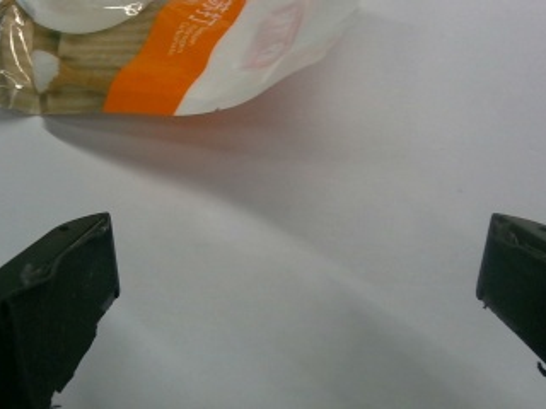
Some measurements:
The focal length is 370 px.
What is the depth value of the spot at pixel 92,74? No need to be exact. Roughly 6 in from the viewpoint.
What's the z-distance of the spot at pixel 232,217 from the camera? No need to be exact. It's about 6 in away.
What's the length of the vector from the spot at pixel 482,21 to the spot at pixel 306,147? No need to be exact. Roughly 5 in in a straight line.
